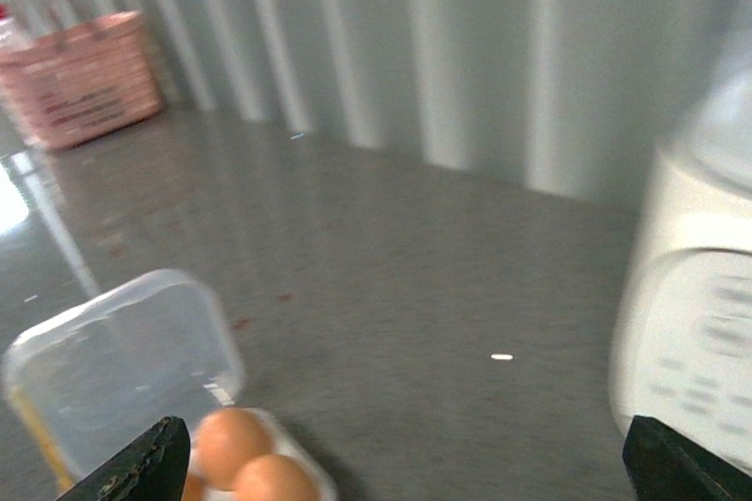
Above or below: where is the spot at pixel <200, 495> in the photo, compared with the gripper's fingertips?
below
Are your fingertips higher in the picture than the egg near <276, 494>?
yes
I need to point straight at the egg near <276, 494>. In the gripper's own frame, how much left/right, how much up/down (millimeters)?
left by 44 mm / down by 130 mm
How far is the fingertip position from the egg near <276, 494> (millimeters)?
169 mm
